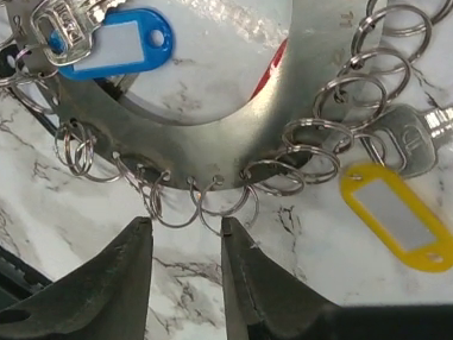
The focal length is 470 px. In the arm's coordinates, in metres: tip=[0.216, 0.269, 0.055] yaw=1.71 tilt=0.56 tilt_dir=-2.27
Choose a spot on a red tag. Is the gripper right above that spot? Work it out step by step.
Red tag: at (281, 50)
Where the gripper would land: (222, 180)
Error right in the picture: about 0.018 m
Error up in the picture: about 0.049 m
Picture right, in the arm's axes = (cos(yaw), sin(yaw)) = (cos(1.71), sin(1.71)) = (-0.139, 0.990)
Picture up, in the arm's axes = (-sin(yaw), cos(yaw)) = (-0.990, -0.139)
Move = error right * picture right + error up * picture up = 0.018 * (-0.139, 0.990) + 0.049 * (-0.990, -0.139) = (-0.051, 0.011) m
Target = tip + move = (0.216, 0.269) + (-0.051, 0.011) = (0.165, 0.280) m
Distance to move = sqrt((-0.051)^2 + 0.011^2) = 0.052 m
Lined up (within 0.02 m)? 0.052 >= 0.02, so no
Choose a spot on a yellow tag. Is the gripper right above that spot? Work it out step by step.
Yellow tag: at (382, 199)
Where the gripper would land: (222, 180)
Error right in the picture: about 0.058 m
Error up in the picture: about 0.001 m
Picture right, in the arm's axes = (cos(yaw), sin(yaw)) = (cos(1.71), sin(1.71)) = (-0.139, 0.990)
Picture up, in the arm's axes = (-sin(yaw), cos(yaw)) = (-0.990, -0.139)
Move = error right * picture right + error up * picture up = 0.058 * (-0.139, 0.990) + 0.001 * (-0.990, -0.139) = (-0.009, 0.057) m
Target = tip + move = (0.216, 0.269) + (-0.009, 0.057) = (0.207, 0.326) m
Distance to move = sqrt((-0.009)^2 + 0.057^2) = 0.058 m
Lined up (within 0.02 m)? 0.058 >= 0.02, so no
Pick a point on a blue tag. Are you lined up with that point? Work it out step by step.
Blue tag: at (133, 32)
Where the gripper would land: (222, 180)
Error right in the picture: about -0.035 m
Error up in the picture: about 0.052 m
Picture right, in the arm's axes = (cos(yaw), sin(yaw)) = (cos(1.71), sin(1.71)) = (-0.139, 0.990)
Picture up, in the arm's axes = (-sin(yaw), cos(yaw)) = (-0.990, -0.139)
Move = error right * picture right + error up * picture up = -0.035 * (-0.139, 0.990) + 0.052 * (-0.990, -0.139) = (-0.047, -0.042) m
Target = tip + move = (0.216, 0.269) + (-0.047, -0.042) = (0.169, 0.227) m
Distance to move = sqrt((-0.047)^2 + (-0.042)^2) = 0.063 m
Lined up (within 0.02 m)? 0.063 >= 0.02, so no
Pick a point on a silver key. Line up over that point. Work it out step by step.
Silver key: at (416, 132)
Where the gripper would land: (222, 180)
Error right in the picture: about 0.064 m
Error up in the picture: about 0.027 m
Picture right, in the arm's axes = (cos(yaw), sin(yaw)) = (cos(1.71), sin(1.71)) = (-0.139, 0.990)
Picture up, in the arm's axes = (-sin(yaw), cos(yaw)) = (-0.990, -0.139)
Move = error right * picture right + error up * picture up = 0.064 * (-0.139, 0.990) + 0.027 * (-0.990, -0.139) = (-0.036, 0.060) m
Target = tip + move = (0.216, 0.269) + (-0.036, 0.060) = (0.180, 0.329) m
Distance to move = sqrt((-0.036)^2 + 0.060^2) = 0.070 m
Lined up already (within 0.02 m)? 0.070 >= 0.02, so no
